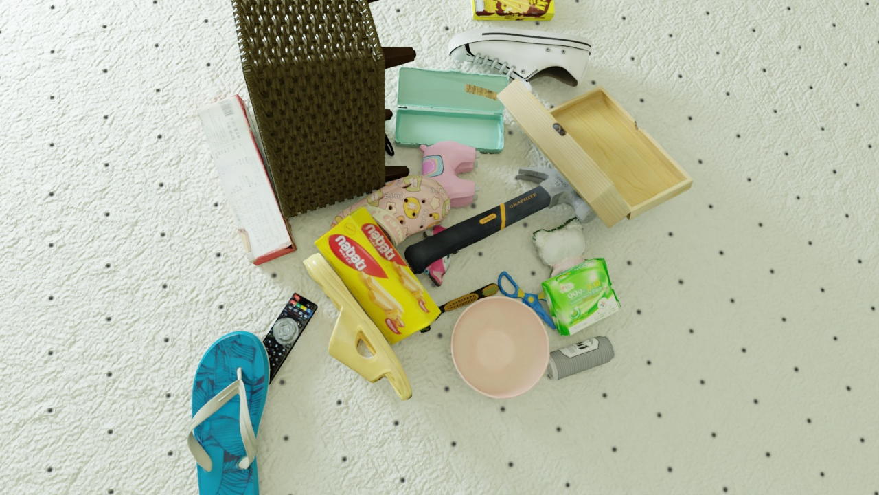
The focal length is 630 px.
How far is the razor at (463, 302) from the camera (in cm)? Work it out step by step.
Opposite edges: (420, 330), (497, 286)
Real span parallel to the image plane: about 14.2 cm
Span in the image = sqrt((497 - 420)^2 + (330 - 286)^2) = 89 px
Depth = focal length * real span / span in the image = 630 * 14.2 / 89 = 100.5 cm
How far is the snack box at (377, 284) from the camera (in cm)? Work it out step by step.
Opposite edges: (340, 221), (425, 330)
Real span parallel to the image plane: about 20.6 cm
Span in the image = sqrt((425 - 340)^2 + (330 - 221)^2) = 138 px
Depth = focal length * real span / span in the image = 630 * 20.6 / 138 = 94.0 cm
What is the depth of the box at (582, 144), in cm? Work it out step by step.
Opposite edges: (514, 80), (642, 212)
Real span parallel to the image plane: about 29.4 cm
Span in the image = sqrt((642 - 514)^2 + (212 - 80)^2) = 184 px
Depth = focal length * real span / span in the image = 630 * 29.4 / 184 = 100.7 cm
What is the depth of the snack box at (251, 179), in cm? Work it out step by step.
Opposite edges: (217, 101), (273, 258)
Real span parallel to the image plane: about 26.7 cm
Span in the image = sqrt((273 - 217)^2 + (258 - 101)^2) = 167 px
Depth = focal length * real span / span in the image = 630 * 26.7 / 167 = 100.7 cm
